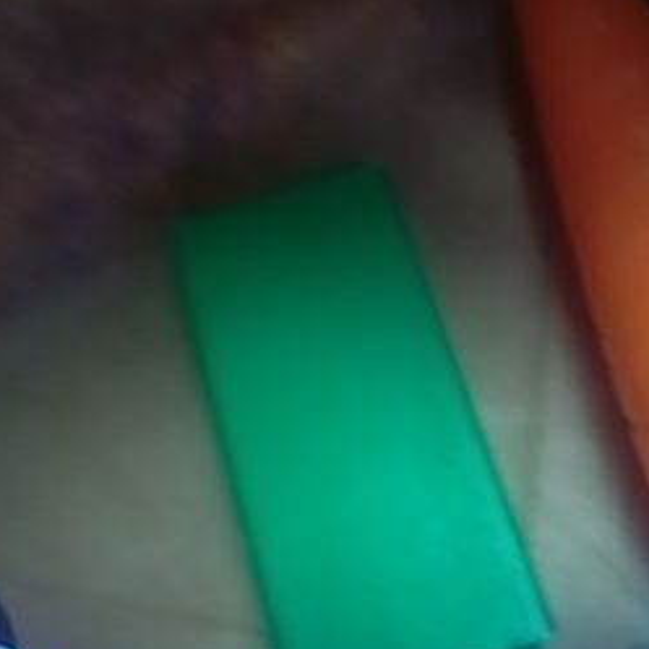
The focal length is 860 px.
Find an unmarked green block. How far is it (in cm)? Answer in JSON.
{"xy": [371, 501], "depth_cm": 9.6}
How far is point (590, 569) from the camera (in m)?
0.10
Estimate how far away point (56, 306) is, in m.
0.12
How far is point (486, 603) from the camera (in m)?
0.09
